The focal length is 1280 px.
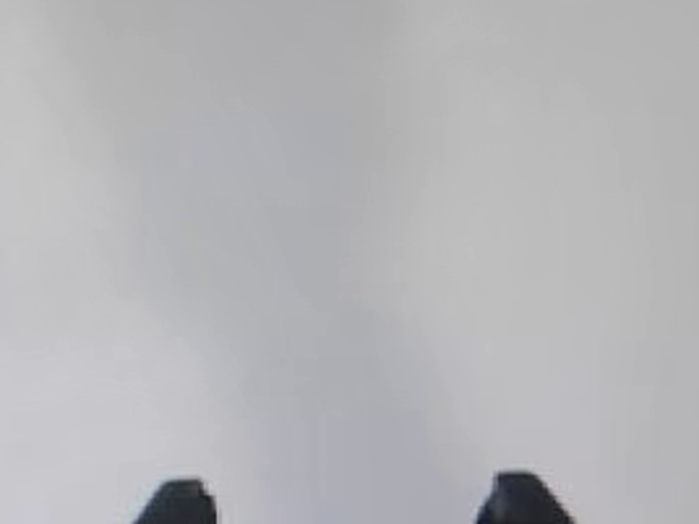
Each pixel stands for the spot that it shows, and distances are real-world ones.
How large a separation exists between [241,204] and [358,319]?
3.8 centimetres

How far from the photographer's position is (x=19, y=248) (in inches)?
11.90

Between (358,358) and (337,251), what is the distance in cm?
2.5

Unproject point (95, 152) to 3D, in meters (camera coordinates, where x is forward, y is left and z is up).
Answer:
(0.301, 0.060, 0.026)

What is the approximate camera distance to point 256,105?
29.8cm

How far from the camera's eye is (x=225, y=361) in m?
0.299

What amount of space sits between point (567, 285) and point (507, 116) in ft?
0.135

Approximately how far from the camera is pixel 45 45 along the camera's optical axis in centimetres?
30.2

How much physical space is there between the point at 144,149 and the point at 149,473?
7.6cm

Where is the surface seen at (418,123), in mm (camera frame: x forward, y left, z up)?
(295, -16, 32)

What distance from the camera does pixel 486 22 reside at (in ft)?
0.963

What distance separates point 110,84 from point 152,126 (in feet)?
0.046

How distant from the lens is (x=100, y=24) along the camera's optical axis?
30.1 centimetres

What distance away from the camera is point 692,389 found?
29.1cm

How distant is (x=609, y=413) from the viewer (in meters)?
0.292

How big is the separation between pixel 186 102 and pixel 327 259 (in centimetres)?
4.9

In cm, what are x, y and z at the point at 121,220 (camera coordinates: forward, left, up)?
(30.0, 5.4, 1.0)

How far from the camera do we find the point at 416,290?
0.969ft
